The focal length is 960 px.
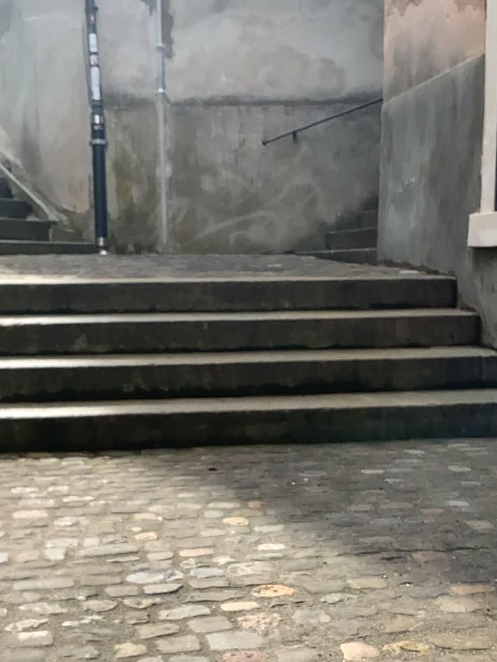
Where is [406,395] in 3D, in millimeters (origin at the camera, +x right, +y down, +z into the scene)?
(668, 275, 4067)

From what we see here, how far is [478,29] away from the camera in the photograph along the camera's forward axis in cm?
466

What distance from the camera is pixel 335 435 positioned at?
3.79m

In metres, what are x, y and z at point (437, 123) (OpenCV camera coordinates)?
(0.94, -1.03, 4.88)

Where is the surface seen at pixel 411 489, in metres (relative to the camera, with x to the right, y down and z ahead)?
(0.52, 0.51, 3.06)

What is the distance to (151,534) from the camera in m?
2.58

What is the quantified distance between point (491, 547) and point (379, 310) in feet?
7.86

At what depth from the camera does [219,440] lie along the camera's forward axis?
3.71m

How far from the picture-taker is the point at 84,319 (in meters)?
4.46

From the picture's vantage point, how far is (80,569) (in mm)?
2281

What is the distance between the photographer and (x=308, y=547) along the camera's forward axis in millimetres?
2461

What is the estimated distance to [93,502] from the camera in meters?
2.91

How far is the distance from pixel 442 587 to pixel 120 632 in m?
0.74

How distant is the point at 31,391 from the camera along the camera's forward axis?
3.90 metres
